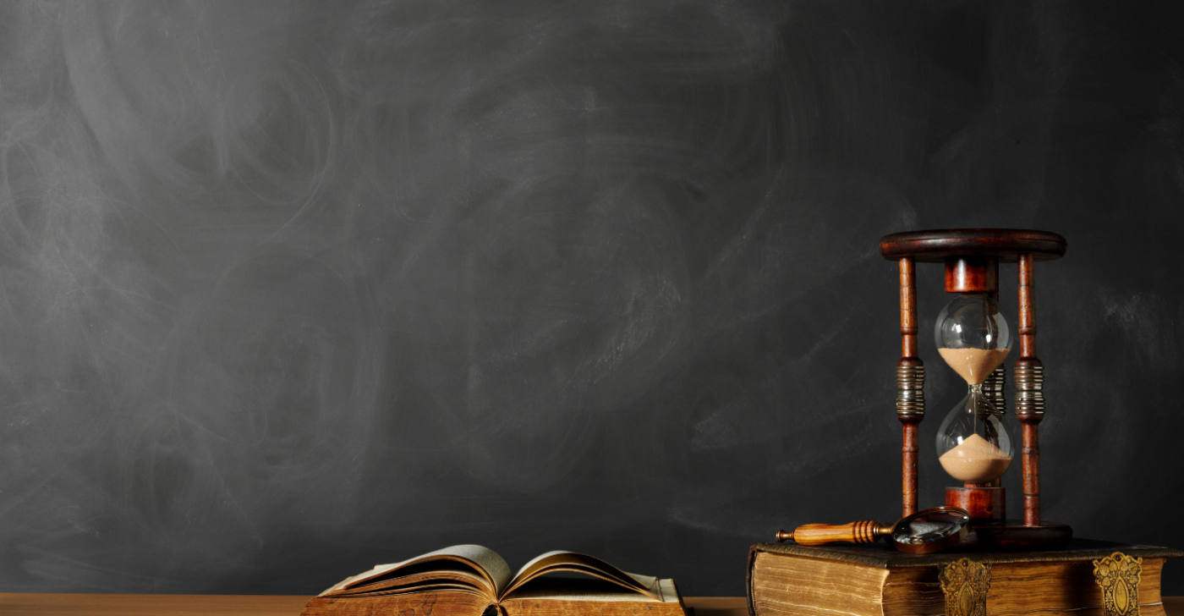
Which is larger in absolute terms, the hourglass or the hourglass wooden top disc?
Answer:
The hourglass
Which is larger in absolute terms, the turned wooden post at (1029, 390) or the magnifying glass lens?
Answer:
The turned wooden post
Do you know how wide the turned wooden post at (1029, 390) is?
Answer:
1.8 centimeters
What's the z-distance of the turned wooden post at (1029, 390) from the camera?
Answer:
95.6 centimeters
